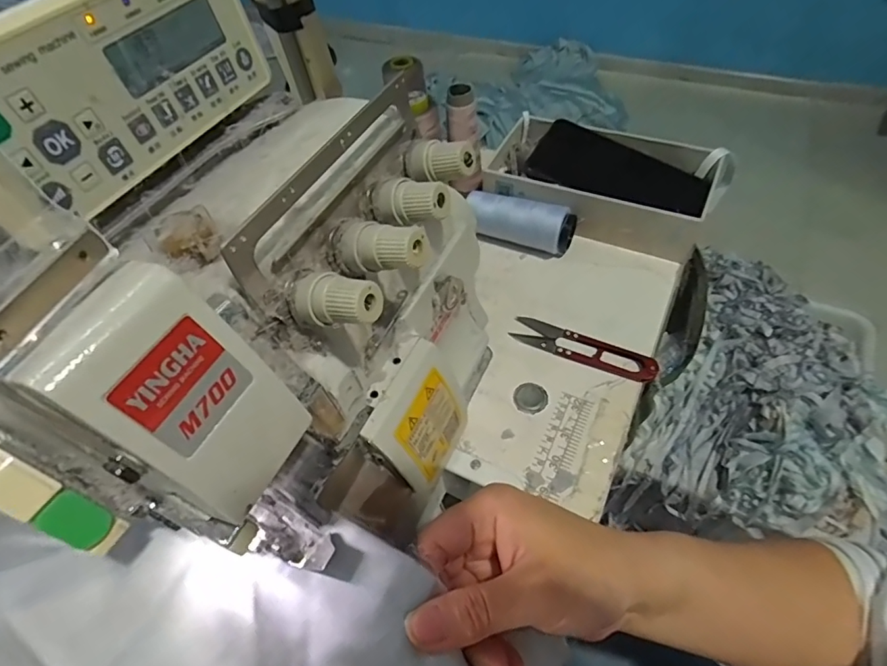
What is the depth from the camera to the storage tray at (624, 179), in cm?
48.9
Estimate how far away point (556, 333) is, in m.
0.395
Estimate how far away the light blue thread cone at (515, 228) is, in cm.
47.7
